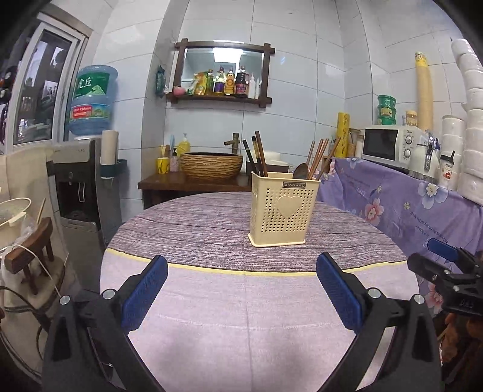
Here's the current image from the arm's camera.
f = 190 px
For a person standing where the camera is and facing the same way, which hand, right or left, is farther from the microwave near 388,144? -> Left.
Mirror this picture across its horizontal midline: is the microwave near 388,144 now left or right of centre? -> Right.
